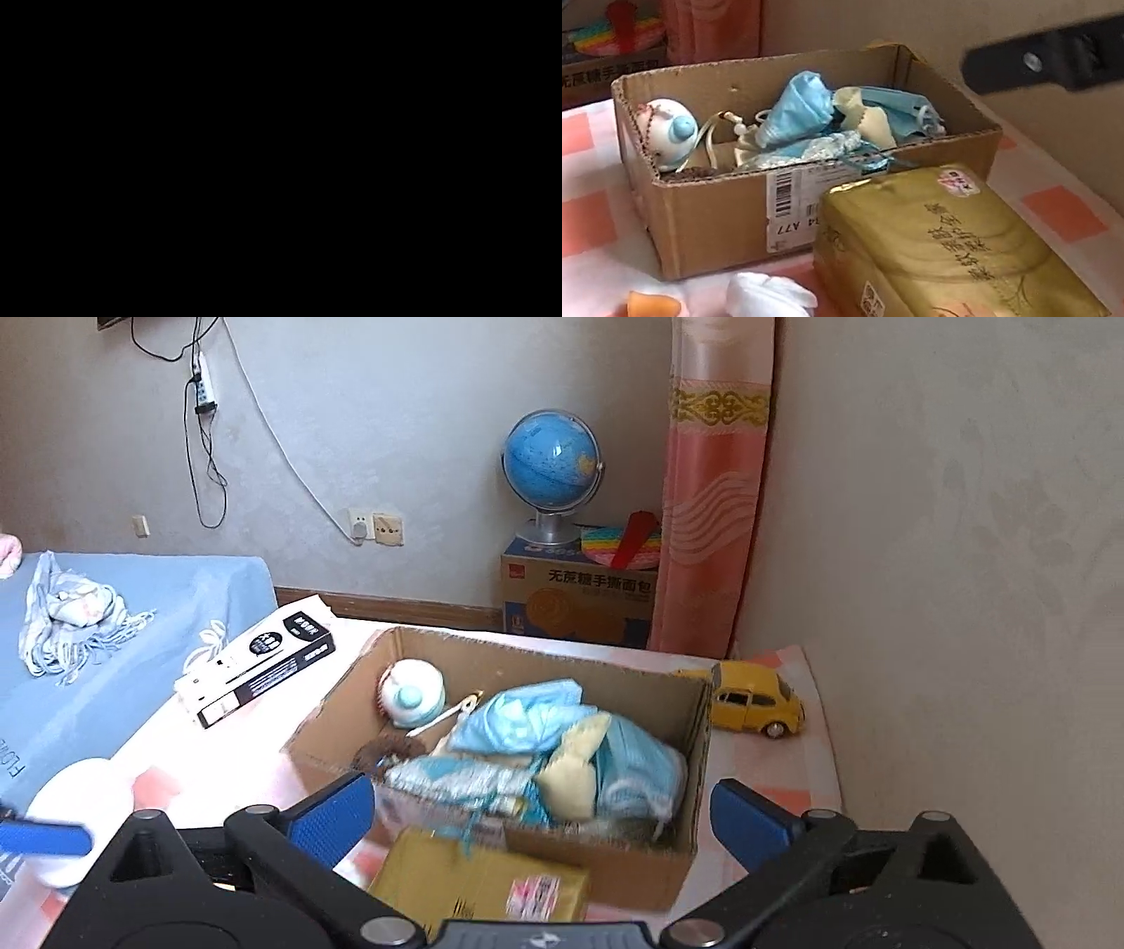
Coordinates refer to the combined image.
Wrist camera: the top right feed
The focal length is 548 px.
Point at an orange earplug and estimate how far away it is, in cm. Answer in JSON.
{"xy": [653, 306], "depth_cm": 28.3}
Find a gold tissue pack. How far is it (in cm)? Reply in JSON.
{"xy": [954, 294], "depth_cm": 22.5}
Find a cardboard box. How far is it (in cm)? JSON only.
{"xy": [696, 215], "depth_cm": 27.9}
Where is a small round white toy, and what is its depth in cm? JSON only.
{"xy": [667, 133], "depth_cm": 33.9}
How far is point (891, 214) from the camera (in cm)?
26.4
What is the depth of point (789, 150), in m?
0.311
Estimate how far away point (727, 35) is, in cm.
89.0
